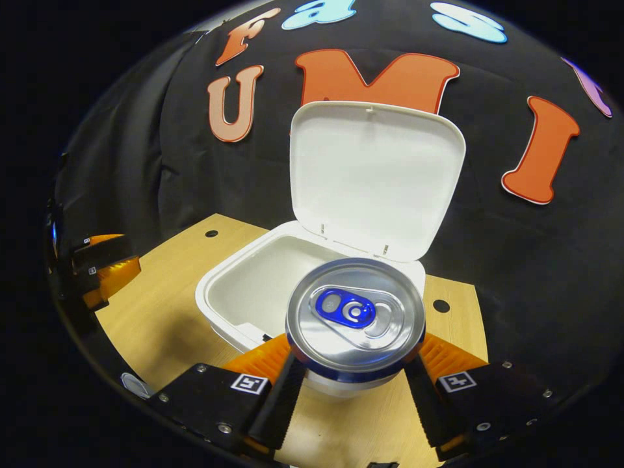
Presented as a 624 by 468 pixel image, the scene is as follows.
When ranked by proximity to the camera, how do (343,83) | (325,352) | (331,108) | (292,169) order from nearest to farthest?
(325,352) < (331,108) < (292,169) < (343,83)

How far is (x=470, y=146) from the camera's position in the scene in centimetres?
28.9

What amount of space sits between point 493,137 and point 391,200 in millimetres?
323

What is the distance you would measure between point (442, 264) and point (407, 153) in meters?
0.480

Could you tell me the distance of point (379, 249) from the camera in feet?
0.761

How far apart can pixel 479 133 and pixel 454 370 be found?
44.3cm

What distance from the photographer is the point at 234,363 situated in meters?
0.087

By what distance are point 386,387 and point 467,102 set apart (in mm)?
614

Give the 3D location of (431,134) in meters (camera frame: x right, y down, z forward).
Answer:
(0.102, -0.103, 0.143)

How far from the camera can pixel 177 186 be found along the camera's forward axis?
0.693 meters

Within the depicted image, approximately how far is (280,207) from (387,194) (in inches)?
18.93

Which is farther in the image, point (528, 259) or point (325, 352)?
point (528, 259)

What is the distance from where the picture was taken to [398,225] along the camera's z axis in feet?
0.675

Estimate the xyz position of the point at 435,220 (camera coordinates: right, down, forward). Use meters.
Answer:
(0.120, -0.017, 0.179)

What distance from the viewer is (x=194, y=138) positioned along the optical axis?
62.6 cm

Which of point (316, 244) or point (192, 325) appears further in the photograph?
point (192, 325)

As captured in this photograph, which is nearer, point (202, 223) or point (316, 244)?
point (316, 244)

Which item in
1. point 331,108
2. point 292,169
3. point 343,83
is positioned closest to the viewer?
point 331,108

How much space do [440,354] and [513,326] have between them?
0.758 meters

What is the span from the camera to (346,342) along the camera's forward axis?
82 millimetres

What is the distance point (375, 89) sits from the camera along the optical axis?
11.73 inches

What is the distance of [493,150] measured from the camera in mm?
263

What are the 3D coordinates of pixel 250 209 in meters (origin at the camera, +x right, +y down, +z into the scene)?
(-0.224, -0.099, 0.727)
